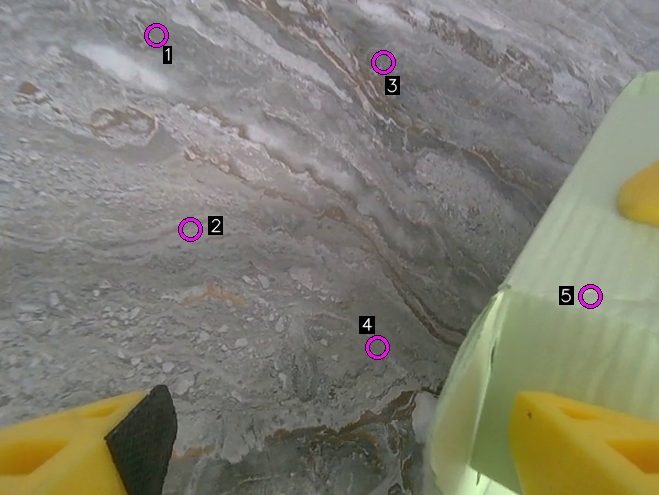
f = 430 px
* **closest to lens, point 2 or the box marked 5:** The box marked 5.
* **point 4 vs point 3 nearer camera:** Point 4.
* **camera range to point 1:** 6.9 in.
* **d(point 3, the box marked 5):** 7.4 in.
